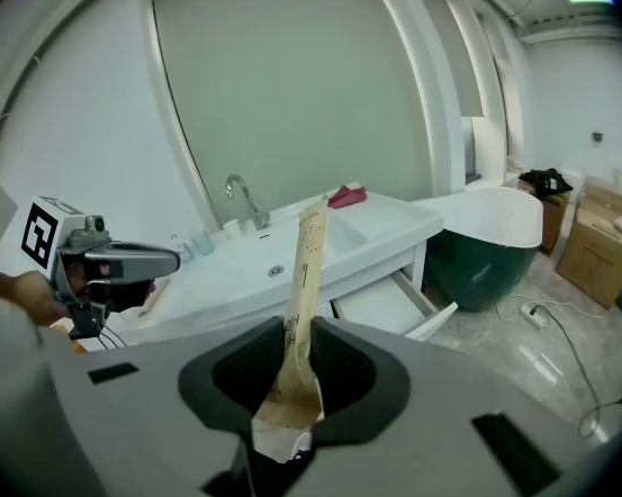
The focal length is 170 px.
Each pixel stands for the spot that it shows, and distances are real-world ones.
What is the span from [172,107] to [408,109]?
1.445 m

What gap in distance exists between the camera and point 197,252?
2.355ft

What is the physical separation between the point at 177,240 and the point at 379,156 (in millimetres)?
1217

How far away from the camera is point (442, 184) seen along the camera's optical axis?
42.28 inches

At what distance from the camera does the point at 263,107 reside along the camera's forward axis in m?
0.684

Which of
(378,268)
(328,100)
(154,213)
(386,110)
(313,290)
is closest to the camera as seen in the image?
(313,290)

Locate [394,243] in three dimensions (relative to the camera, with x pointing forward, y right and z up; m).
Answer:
(0.389, 0.200, 0.010)

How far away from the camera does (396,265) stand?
478 millimetres

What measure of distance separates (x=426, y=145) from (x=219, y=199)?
146.4cm

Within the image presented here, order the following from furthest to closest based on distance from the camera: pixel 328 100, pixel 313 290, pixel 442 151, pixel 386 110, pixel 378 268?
1. pixel 442 151
2. pixel 386 110
3. pixel 328 100
4. pixel 378 268
5. pixel 313 290

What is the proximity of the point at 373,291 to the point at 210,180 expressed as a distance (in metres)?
0.932

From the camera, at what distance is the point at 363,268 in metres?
0.396

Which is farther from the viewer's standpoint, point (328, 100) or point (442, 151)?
point (442, 151)

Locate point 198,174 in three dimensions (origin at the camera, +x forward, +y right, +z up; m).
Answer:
(0.739, -0.593, 0.385)

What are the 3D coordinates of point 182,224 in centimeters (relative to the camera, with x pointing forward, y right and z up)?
(69.0, -61.9, 11.0)

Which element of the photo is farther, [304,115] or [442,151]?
[442,151]

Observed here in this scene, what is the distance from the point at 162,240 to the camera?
69.0 cm

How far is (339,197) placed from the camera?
765 mm

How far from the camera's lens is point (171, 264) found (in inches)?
6.21

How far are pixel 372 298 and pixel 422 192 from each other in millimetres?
1076

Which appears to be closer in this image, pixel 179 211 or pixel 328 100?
pixel 179 211

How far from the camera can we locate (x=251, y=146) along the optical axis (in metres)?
0.758

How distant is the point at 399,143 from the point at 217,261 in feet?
4.223
